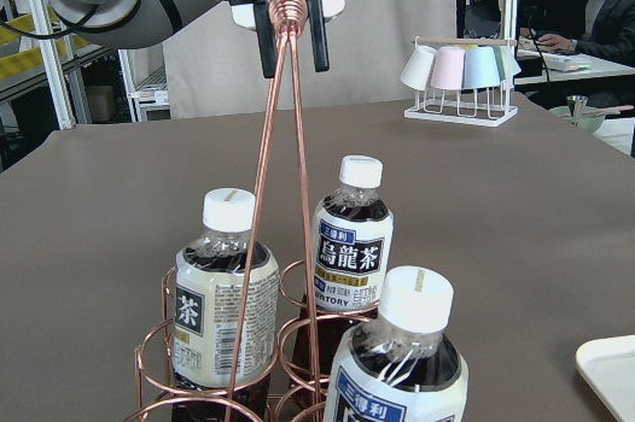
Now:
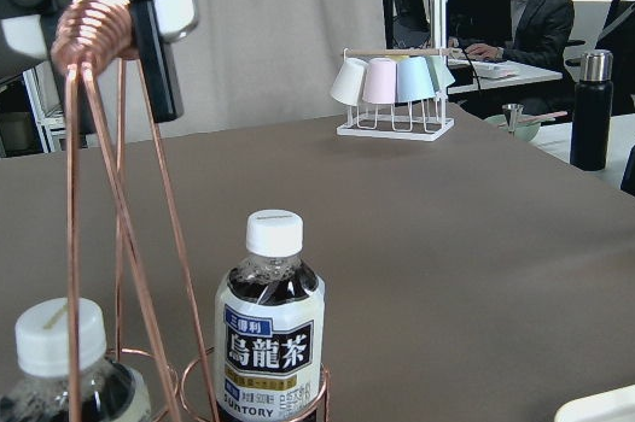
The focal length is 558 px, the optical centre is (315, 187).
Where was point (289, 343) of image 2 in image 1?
[365, 250]
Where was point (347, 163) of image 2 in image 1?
[412, 143]
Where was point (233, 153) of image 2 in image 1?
[307, 129]
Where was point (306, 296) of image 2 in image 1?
[380, 218]
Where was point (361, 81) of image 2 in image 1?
[430, 68]
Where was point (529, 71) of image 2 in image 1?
[601, 65]
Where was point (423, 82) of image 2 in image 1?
[489, 71]
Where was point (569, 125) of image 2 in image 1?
[633, 119]
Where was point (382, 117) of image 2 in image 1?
[448, 103]
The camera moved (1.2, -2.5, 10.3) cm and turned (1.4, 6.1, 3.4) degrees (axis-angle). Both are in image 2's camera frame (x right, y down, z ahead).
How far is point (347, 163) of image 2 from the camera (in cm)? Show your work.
Same point in image 1: (412, 143)
Lens distortion: small
With the camera's turn undone = (412, 143) rotated by (-1.4, -6.1, -3.4) degrees = (349, 153)
Parallax in y = 153 − 163 = -10 px
Pixels from centre = 153 − 187 = -34 px
Depth = (focal length × move down − pixels from centre × move ahead) / parallax = (558 × (-2.5) − (-34) × 10.3) / (-10) = (-1395 − (-350.2)) / (-10) = -1044.8 / (-10) = 104.5 cm
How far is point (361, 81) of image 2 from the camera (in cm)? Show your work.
Same point in image 1: (430, 68)
Lens distortion: small
With the camera's turn undone = (430, 68) rotated by (-1.4, -6.1, -3.4) degrees = (362, 79)
Parallax in y = 79 − 81 = -2 px, too small to triangulate
Depth ≈ 117.0 cm
